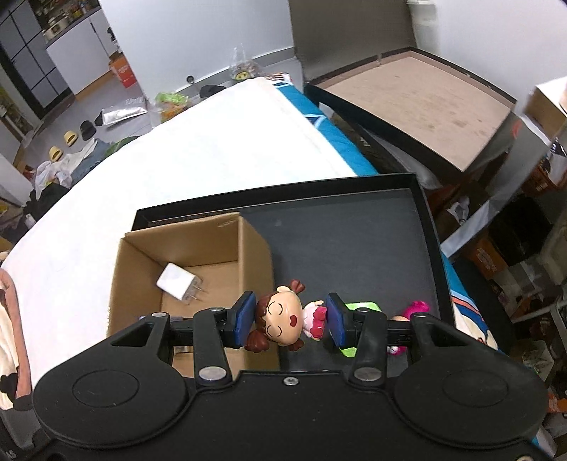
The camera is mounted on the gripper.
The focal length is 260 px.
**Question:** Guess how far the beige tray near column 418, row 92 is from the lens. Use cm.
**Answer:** 47.6 centimetres

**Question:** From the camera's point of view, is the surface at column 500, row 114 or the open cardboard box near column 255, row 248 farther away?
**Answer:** the surface at column 500, row 114

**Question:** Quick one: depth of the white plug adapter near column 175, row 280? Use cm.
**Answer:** 29.8 centimetres

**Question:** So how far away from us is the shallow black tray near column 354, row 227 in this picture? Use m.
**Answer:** 0.328 metres

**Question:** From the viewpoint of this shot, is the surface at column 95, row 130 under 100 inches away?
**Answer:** yes

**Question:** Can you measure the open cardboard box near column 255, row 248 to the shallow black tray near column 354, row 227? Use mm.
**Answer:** 140 millimetres

